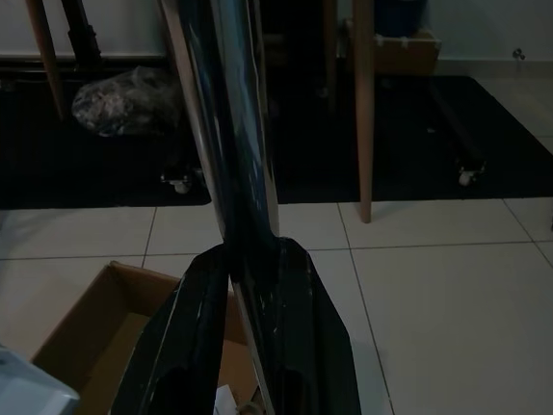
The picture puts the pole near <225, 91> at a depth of 77 mm.
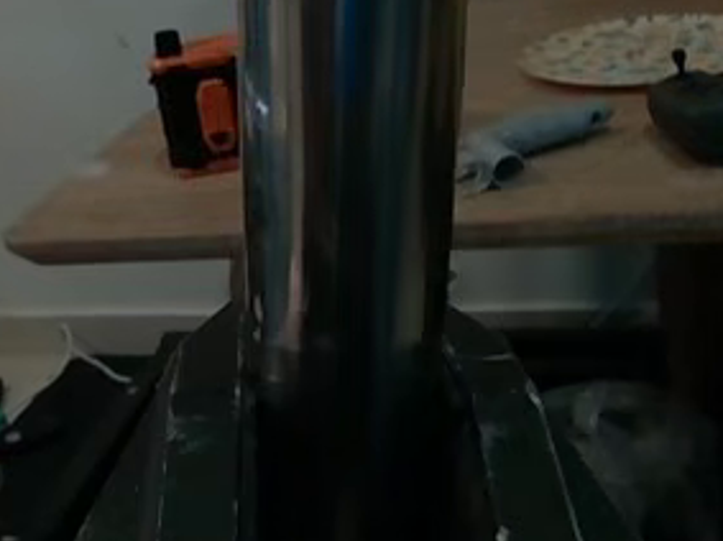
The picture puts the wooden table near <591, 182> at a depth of 571 mm.
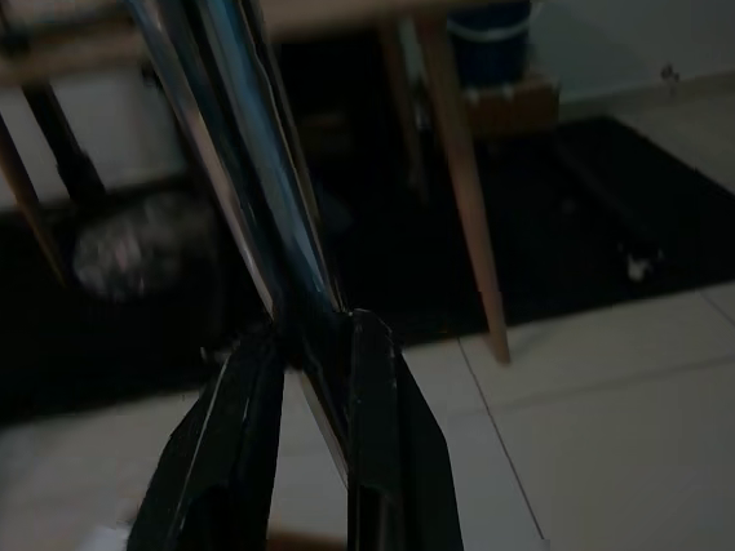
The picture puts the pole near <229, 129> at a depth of 85 mm.
